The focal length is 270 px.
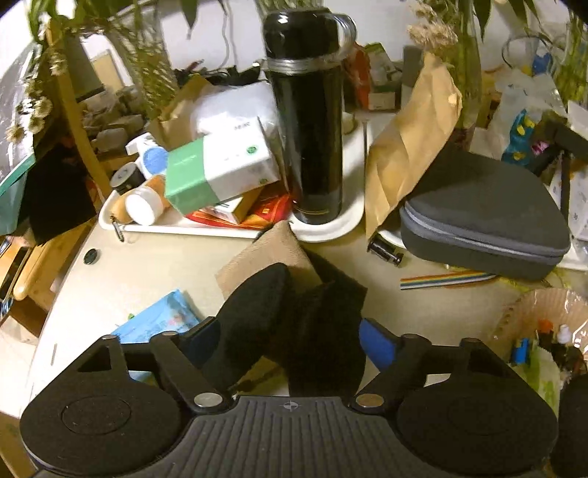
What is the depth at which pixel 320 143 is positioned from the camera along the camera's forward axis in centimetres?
24.7

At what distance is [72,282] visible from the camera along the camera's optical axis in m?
0.349

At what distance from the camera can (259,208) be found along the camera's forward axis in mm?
351

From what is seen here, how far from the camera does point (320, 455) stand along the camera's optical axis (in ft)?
0.126

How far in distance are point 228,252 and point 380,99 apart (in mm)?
541

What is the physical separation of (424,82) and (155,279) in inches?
15.56

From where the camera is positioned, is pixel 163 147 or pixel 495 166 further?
pixel 163 147

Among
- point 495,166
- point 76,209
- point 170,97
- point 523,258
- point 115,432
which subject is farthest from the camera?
point 76,209

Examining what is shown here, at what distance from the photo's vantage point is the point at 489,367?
0.068m

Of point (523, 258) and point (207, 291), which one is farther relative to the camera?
point (207, 291)

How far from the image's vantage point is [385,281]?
28.4 cm

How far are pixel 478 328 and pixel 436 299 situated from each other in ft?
0.191

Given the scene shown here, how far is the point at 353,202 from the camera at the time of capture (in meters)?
0.335

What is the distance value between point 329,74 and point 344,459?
23.6 cm

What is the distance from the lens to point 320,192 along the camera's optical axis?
0.299 meters

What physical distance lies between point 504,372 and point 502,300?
249 mm

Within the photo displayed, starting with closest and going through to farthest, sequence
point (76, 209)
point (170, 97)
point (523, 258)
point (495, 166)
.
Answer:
point (523, 258) → point (495, 166) → point (170, 97) → point (76, 209)

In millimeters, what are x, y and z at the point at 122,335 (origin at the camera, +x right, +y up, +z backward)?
(-179, -84, -245)

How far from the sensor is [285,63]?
0.588ft

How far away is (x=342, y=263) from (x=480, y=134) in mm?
397

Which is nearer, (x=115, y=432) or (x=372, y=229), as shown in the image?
(x=115, y=432)

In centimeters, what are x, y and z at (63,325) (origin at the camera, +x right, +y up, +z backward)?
(-34.8, -10.6, -30.5)

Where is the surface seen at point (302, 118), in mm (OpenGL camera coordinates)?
(10, 123, -224)
